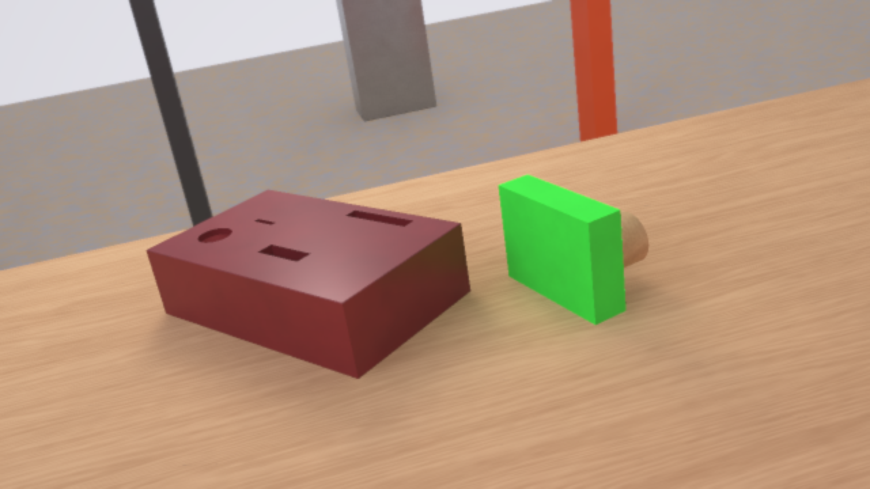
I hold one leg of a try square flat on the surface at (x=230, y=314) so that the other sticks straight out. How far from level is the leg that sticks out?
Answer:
about 0°
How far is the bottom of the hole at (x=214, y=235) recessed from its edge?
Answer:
about 5 millimeters
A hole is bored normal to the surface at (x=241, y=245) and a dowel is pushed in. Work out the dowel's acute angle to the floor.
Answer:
about 90°
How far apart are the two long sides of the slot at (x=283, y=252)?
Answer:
about 13 millimeters
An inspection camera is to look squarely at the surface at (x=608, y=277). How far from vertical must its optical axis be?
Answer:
about 90°
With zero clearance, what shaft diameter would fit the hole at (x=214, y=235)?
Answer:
about 25 millimeters
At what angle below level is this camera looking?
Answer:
about 25°
